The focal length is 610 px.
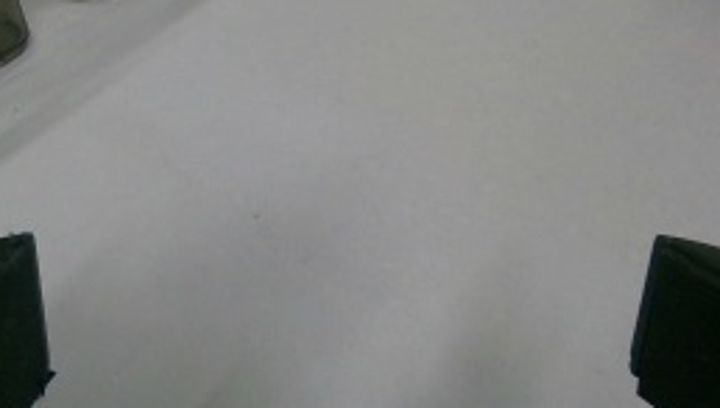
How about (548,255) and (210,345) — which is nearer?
(210,345)

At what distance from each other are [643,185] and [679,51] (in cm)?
7.1

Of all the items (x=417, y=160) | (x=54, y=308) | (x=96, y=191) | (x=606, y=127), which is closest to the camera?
(x=54, y=308)

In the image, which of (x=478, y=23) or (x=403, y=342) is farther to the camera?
(x=478, y=23)

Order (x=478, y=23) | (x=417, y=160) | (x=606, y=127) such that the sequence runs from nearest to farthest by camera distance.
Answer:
(x=417, y=160) < (x=606, y=127) < (x=478, y=23)

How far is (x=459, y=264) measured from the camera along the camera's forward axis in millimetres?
158

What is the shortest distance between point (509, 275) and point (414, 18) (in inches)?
4.14

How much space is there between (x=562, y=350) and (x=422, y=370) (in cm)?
3.4

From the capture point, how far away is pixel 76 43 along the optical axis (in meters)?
0.188

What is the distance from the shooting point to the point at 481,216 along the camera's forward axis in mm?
169

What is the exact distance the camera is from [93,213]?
0.490 feet

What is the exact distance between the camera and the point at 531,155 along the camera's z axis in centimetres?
18.6

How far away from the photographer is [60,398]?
0.120 m

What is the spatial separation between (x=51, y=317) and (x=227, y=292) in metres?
0.041

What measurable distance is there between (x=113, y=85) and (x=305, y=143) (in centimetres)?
6.3

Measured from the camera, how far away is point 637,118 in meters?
0.202

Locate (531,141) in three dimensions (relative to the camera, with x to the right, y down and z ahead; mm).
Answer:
(51, -19, 190)

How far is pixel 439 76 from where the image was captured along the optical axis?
0.662 feet

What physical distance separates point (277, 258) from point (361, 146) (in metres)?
0.046

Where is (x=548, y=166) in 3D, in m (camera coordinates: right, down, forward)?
(0.054, -0.011, 0.184)

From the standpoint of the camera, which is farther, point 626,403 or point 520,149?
point 520,149

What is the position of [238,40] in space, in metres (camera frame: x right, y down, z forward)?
(-0.041, -0.054, 0.199)

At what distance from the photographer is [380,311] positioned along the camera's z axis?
146 mm
